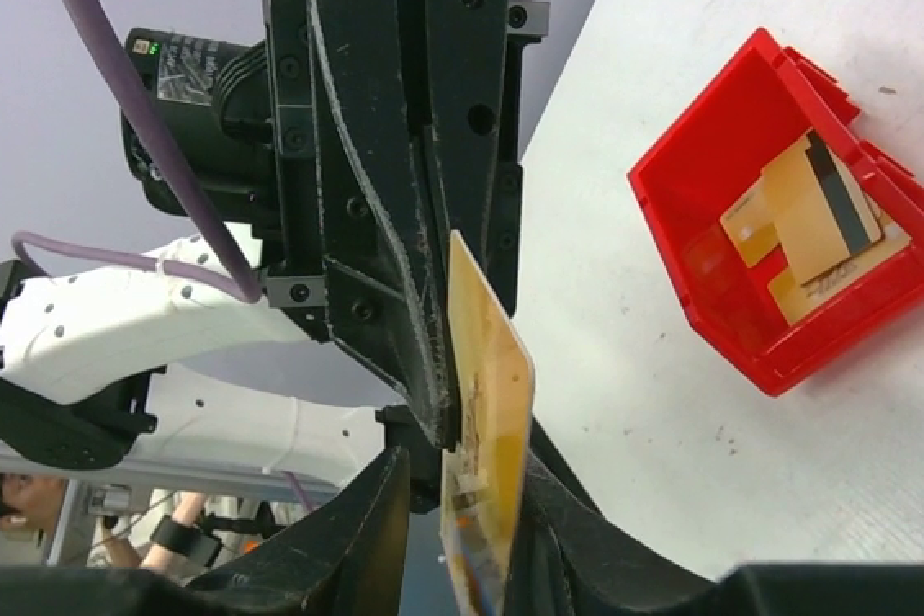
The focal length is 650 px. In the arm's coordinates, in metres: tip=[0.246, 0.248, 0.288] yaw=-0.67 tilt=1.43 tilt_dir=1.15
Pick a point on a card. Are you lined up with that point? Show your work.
Card: at (481, 489)
Spot straight below the gripper: (456, 462)
Error right in the picture ~ 0.030 m
Error up in the picture ~ -0.015 m
Picture right, in the arm's axes = (cos(yaw), sin(yaw)) = (cos(-0.67), sin(-0.67)) = (0.784, -0.621)
Picture up, in the arm's axes = (-sin(yaw), cos(yaw)) = (0.621, 0.784)
Move = error right * picture right + error up * picture up = 0.030 * (0.784, -0.621) + (-0.015) * (0.621, 0.784) = (0.014, -0.030) m
Target = tip + move = (0.246, 0.248) + (0.014, -0.030) = (0.260, 0.218) m
Distance to move = sqrt(0.014**2 + (-0.030)**2) = 0.033 m
Lined up (within 0.02 m)? 0.033 >= 0.02, so no
